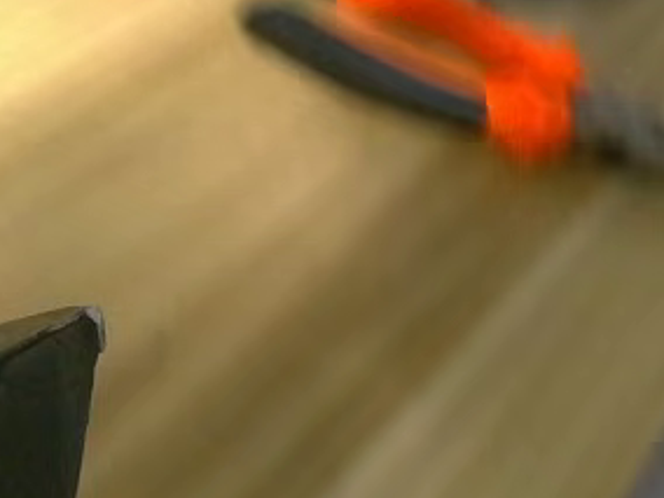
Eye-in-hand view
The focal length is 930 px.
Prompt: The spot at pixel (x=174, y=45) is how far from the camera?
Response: 27.8 centimetres

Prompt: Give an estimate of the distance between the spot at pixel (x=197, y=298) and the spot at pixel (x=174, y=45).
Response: 9.0 centimetres

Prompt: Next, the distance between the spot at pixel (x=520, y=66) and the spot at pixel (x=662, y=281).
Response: 7.9 centimetres

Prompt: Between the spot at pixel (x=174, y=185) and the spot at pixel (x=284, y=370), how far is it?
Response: 6.1 centimetres

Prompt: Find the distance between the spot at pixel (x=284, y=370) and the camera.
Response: 22.0 centimetres

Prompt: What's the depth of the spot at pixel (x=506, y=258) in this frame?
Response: 25.4 centimetres

